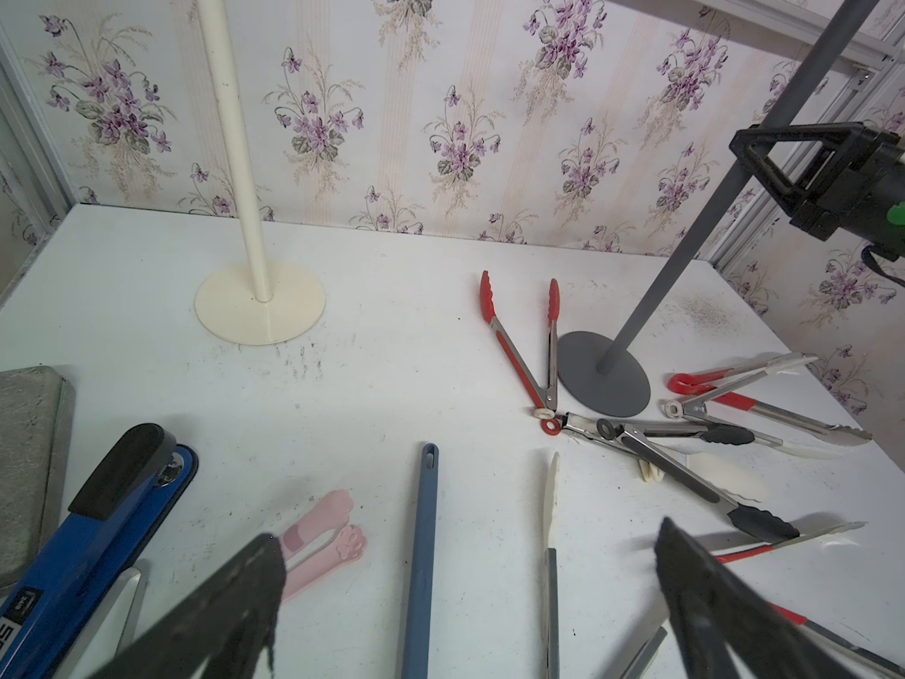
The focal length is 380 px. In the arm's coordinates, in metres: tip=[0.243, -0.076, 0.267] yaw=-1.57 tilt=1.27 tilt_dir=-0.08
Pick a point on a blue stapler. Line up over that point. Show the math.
Blue stapler: at (133, 489)
Spot straight below the gripper: (386, 677)
Error right in the picture: about -0.193 m
Error up in the picture: about 0.087 m
Picture right, in the arm's axes = (cos(yaw), sin(yaw)) = (cos(-1.57), sin(-1.57)) = (0.001, -1.000)
Picture up, in the arm's axes = (-sin(yaw), cos(yaw)) = (1.000, 0.001)
Move = error right * picture right + error up * picture up = -0.193 * (0.001, -1.000) + 0.087 * (1.000, 0.001) = (0.087, 0.193) m
Target = tip + move = (0.243, -0.076) + (0.087, 0.193) = (0.330, 0.117) m
Length of the move = sqrt(0.087^2 + 0.193^2) = 0.212 m
Lined up already (within 0.02 m)? 0.212 >= 0.02, so no
